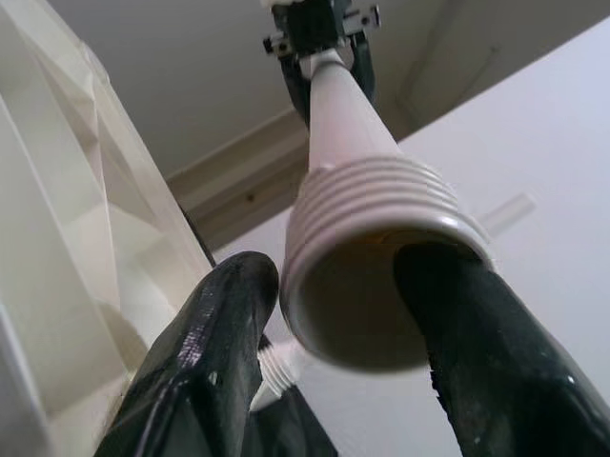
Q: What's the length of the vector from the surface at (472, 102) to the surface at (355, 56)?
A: 611 millimetres
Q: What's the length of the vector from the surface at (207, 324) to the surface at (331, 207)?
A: 37 millimetres
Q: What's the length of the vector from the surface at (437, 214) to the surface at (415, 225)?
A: 5 millimetres
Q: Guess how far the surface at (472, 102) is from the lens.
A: 795 millimetres
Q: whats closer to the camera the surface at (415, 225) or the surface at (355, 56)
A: the surface at (415, 225)
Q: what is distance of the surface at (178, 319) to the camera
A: 68 millimetres
